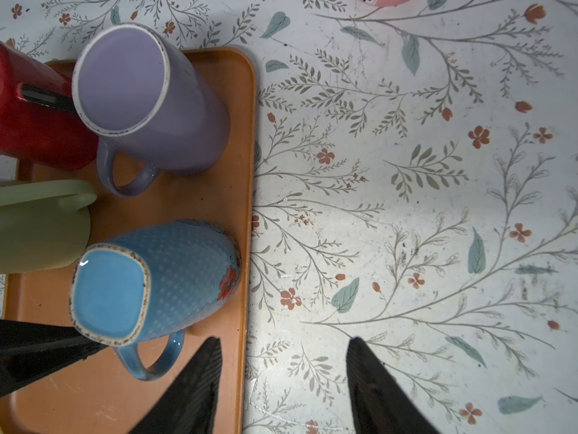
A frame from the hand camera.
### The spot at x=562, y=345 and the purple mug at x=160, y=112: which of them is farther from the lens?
spot at x=562, y=345

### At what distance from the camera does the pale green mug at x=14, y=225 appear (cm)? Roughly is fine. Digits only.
19

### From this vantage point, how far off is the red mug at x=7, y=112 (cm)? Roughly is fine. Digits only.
18

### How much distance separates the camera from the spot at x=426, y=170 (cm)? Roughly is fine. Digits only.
21

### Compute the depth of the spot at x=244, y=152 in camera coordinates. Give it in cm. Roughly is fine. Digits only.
23

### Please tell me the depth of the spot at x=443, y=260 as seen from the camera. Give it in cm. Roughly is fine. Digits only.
21

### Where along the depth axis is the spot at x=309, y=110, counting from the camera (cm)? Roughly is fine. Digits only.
23

